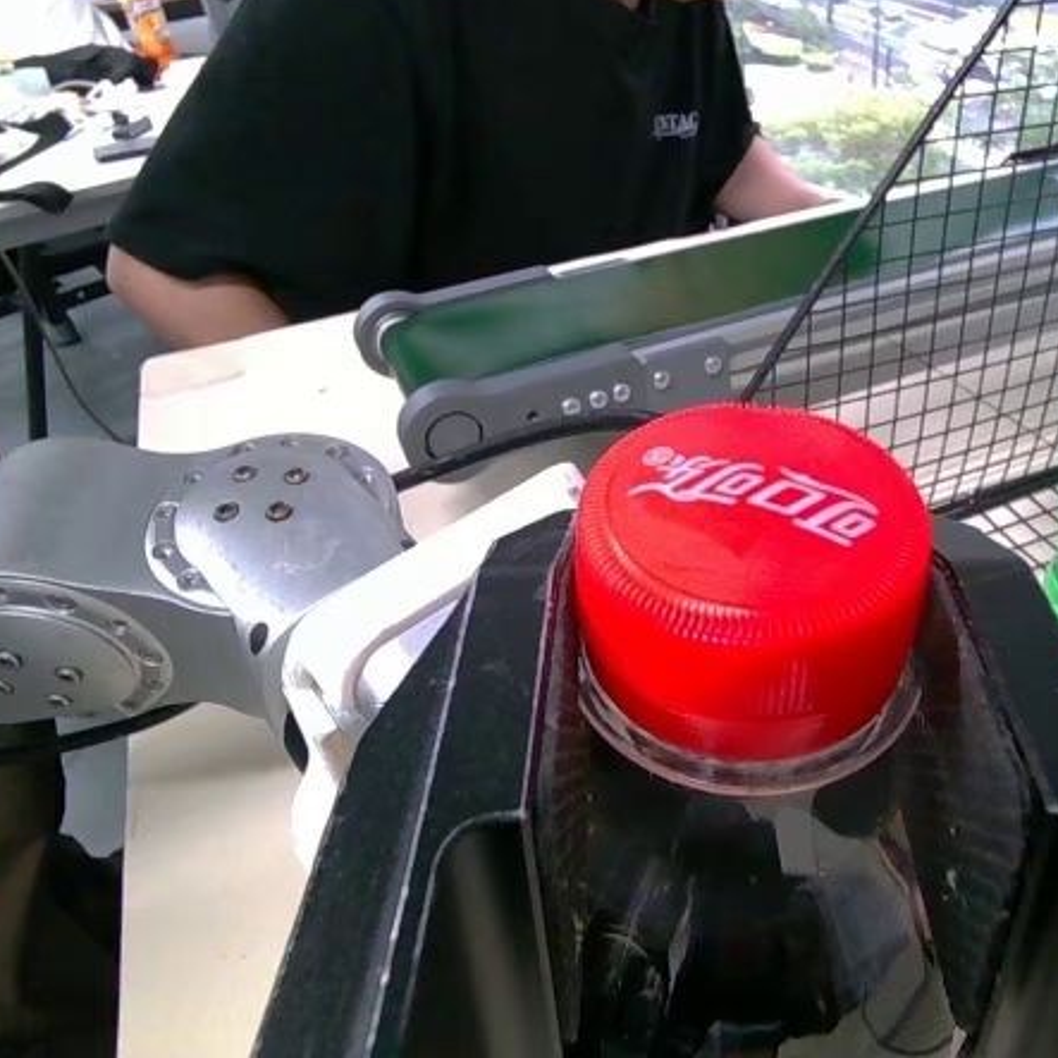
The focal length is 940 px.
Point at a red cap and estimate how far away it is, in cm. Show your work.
Position in the image: (751, 574)
Endpoints: (576, 600), (923, 600)
Apparent size = 923 − 576 = 347 px
Actual size ≈ 2.7 cm
Depth = focal length × actual size ÷ apparent size = 940 × 2.7 ÷ 347 = 7.3 cm
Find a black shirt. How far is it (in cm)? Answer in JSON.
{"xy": [452, 77], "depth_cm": 67.9}
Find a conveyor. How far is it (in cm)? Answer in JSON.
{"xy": [622, 340], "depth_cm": 42.9}
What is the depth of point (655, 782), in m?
0.076
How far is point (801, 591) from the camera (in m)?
0.068
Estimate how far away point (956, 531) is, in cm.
8.5
